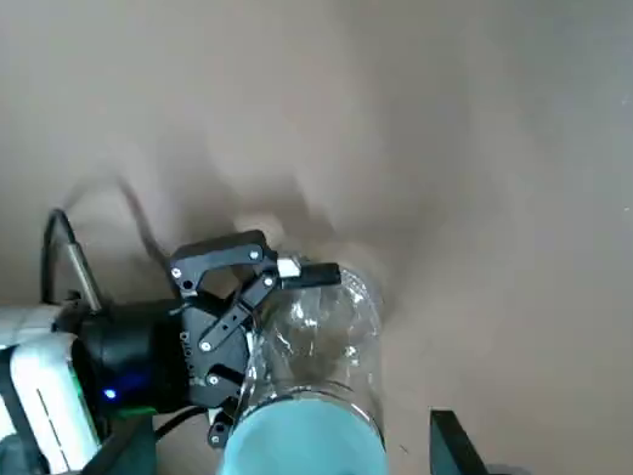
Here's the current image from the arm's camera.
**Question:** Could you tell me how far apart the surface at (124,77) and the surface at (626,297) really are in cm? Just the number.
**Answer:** 37

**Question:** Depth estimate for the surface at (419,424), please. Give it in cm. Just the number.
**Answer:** 36

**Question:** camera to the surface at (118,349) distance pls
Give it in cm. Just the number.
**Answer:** 27

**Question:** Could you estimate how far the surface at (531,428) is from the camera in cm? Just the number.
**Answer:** 35

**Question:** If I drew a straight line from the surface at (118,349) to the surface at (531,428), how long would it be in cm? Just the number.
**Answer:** 30

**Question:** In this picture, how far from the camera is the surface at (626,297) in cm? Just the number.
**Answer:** 32

